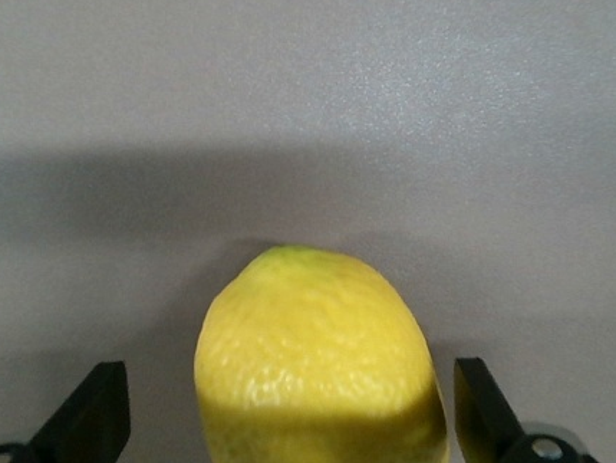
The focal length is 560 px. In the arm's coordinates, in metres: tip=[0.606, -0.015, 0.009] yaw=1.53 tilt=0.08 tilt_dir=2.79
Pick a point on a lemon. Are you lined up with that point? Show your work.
Lemon: pixel (318, 387)
Going straight down, the gripper lands at: (292, 368)
Error right in the image ≈ 0.007 m
Error up in the image ≈ 0.011 m, after correcting for the viewing angle (in raw pixels, the point is below the landing spot)
Image right, in the arm's axes = (cos(yaw), sin(yaw)) = (cos(1.53), sin(1.53)) = (0.041, 0.999)
Image up, in the arm's axes = (-sin(yaw), cos(yaw)) = (-0.999, 0.041)
Move = error right * image right + error up * image up = 0.007 * (0.041, 0.999) + 0.011 * (-0.999, 0.041) = (-0.011, 0.007) m
New position = tip + move = (0.606, -0.015) + (-0.011, 0.007) = (0.595, -0.008) m
Length of the move = sqrt((-0.011)^2 + 0.007^2) = 0.013 m
Lined up (within 0.02 m)? 0.013 < 0.02, so yes
